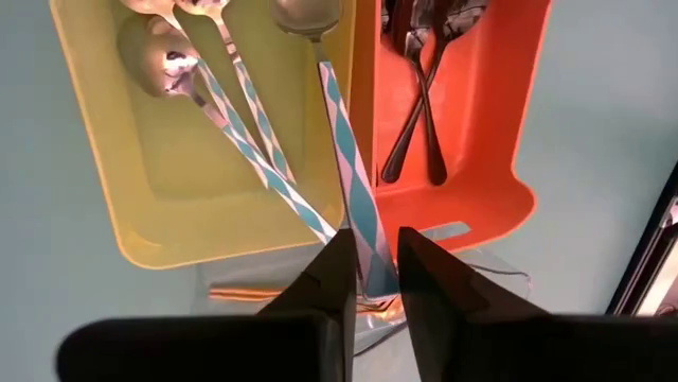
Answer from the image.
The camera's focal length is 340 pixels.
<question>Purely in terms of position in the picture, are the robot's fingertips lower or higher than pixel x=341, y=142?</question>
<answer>In the picture, the robot's fingertips appear lower than pixel x=341, y=142.</answer>
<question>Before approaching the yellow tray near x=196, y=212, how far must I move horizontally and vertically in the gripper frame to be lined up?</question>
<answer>Move 105 mm left and 40 mm down.</answer>
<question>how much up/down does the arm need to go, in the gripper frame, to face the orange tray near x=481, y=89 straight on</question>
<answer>That's 34 mm up, gripper frame.</answer>
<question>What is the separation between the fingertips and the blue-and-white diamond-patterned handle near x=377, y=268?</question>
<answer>Distance is 12 mm.</answer>
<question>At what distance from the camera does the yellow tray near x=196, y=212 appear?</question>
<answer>233 mm or so.</answer>
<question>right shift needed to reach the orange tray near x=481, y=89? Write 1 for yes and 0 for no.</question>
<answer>1</answer>
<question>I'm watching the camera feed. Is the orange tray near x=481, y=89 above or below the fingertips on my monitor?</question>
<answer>In the picture, the orange tray near x=481, y=89 is above the fingertips.</answer>
